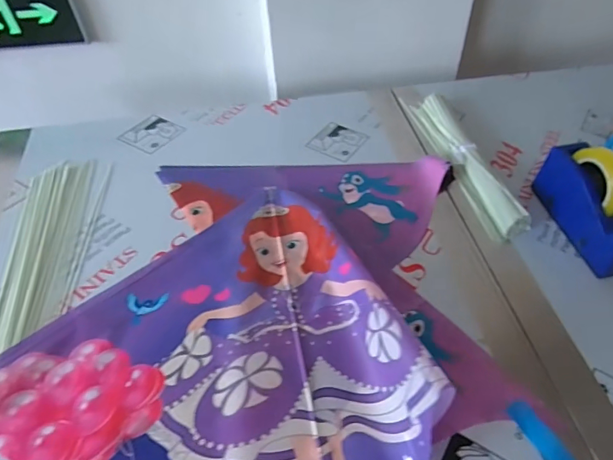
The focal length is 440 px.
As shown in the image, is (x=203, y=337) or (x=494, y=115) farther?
(x=494, y=115)

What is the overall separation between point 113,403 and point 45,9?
822mm

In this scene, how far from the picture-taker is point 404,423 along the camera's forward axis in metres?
0.479

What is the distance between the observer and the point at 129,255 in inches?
27.18

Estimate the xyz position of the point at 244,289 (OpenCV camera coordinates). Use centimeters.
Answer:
(-8.7, 8.5, 63.6)

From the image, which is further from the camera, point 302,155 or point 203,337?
point 302,155

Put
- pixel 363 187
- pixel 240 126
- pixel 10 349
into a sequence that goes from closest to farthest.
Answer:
1. pixel 10 349
2. pixel 363 187
3. pixel 240 126

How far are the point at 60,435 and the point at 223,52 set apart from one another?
873 mm

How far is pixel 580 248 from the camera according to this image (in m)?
0.654

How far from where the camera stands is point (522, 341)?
55.3 centimetres

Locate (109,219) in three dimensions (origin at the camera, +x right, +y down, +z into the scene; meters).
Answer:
(-0.318, -0.018, 0.741)

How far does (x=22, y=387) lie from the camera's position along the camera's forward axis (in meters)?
0.557

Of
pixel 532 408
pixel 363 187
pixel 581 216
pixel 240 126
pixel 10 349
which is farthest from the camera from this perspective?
pixel 240 126

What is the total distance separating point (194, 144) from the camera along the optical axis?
85.5 centimetres

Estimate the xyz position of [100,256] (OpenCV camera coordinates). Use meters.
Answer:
(-0.310, 0.040, 0.692)

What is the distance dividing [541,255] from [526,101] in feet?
1.489

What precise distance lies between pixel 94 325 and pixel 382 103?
2.255ft

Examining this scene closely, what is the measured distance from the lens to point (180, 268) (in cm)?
67.1

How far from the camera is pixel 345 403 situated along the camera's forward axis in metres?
0.523

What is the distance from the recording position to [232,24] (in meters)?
1.048

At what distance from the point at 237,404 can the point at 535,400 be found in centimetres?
35.8

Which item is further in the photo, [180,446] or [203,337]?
[203,337]

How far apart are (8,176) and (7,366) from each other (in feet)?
1.273
